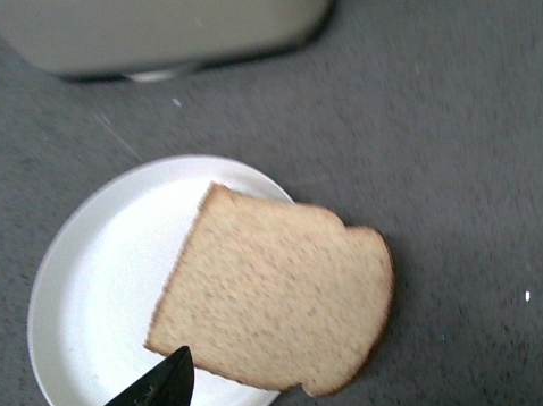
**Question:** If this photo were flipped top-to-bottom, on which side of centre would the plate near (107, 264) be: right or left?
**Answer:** left

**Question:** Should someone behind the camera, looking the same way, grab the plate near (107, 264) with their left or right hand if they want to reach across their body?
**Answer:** right

